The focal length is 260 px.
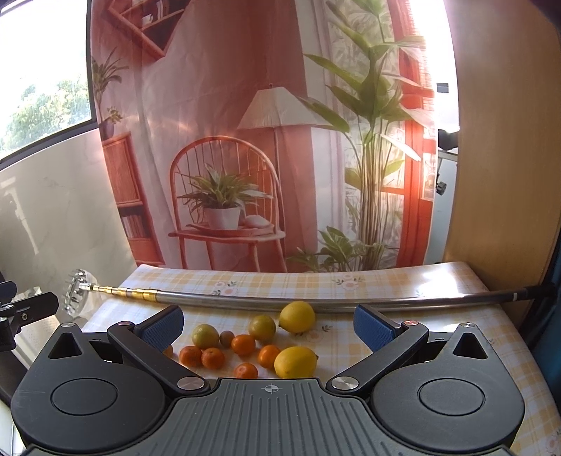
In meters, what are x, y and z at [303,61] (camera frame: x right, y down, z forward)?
(0.096, -0.521, 0.608)

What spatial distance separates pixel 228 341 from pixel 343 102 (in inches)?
26.43

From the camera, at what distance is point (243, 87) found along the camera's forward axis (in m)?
0.68

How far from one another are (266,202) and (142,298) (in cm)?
49.5

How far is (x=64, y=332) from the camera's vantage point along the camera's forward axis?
0.226 ft

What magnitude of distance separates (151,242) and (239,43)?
85.2 centimetres

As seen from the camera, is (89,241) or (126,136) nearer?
(126,136)

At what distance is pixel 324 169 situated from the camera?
76.1cm

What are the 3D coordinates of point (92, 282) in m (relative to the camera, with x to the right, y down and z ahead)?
(-0.542, 0.114, 0.665)

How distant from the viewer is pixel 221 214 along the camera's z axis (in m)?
0.92

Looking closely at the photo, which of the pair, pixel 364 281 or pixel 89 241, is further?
pixel 89 241

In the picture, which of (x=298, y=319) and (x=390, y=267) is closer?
(x=298, y=319)

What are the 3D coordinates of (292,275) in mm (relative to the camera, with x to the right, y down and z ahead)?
(54, 72, 618)

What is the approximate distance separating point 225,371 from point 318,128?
26.09 inches

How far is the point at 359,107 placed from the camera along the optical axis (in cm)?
64.0

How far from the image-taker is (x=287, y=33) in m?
0.57

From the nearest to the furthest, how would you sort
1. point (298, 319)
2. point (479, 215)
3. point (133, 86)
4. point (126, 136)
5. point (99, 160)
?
1. point (298, 319)
2. point (479, 215)
3. point (133, 86)
4. point (126, 136)
5. point (99, 160)

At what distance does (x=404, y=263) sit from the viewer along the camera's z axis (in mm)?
816

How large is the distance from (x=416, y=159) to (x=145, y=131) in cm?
91.9

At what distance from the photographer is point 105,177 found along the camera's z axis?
113.4 cm

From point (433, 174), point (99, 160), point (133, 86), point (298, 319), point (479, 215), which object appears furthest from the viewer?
point (99, 160)

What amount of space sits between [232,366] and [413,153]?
724 millimetres

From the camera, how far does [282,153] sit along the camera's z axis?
0.77 m
